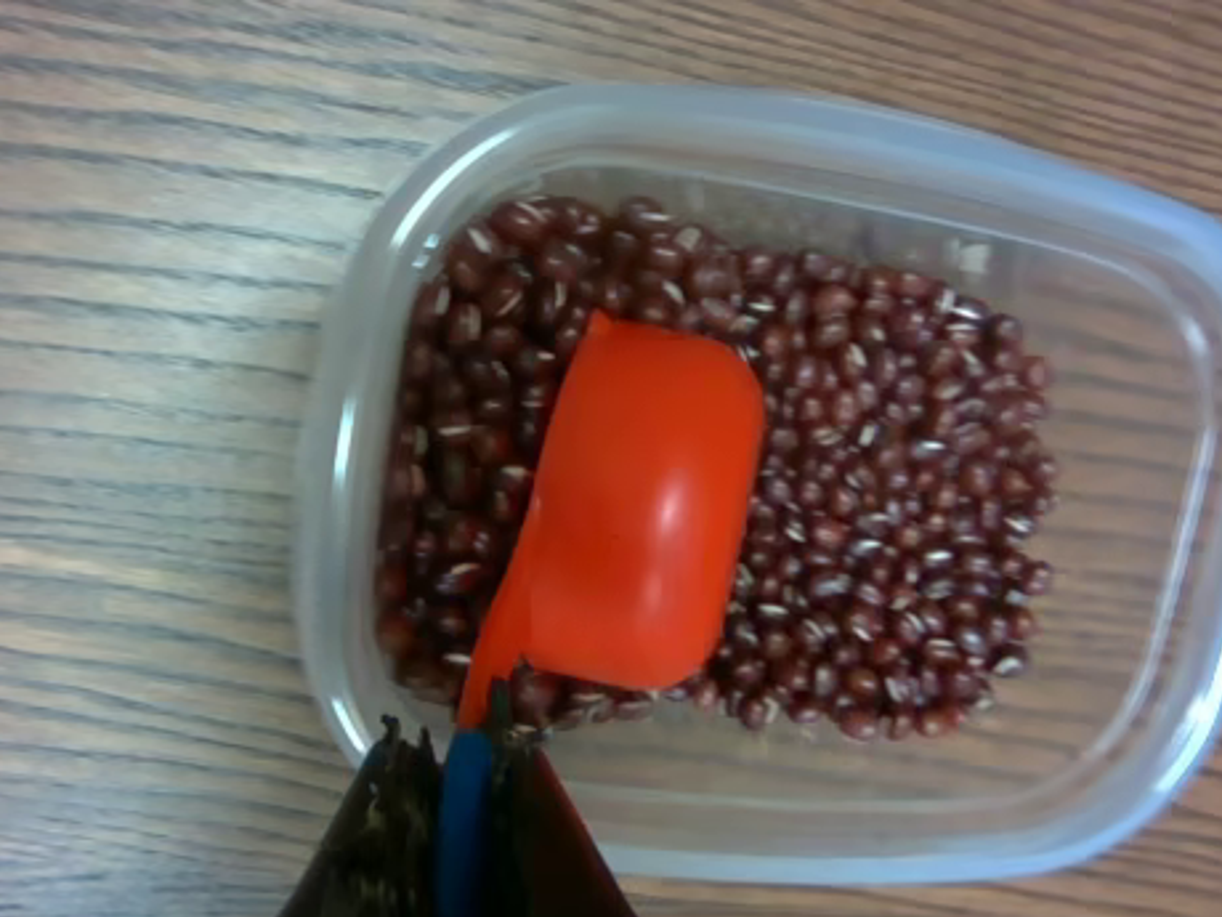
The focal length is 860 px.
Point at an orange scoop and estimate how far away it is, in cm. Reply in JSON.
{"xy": [617, 583], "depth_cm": 12.4}
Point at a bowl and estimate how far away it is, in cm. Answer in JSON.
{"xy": [790, 806], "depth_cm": 22.3}
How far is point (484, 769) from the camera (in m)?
0.083
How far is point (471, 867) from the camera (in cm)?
7.1
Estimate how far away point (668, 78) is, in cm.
18.8
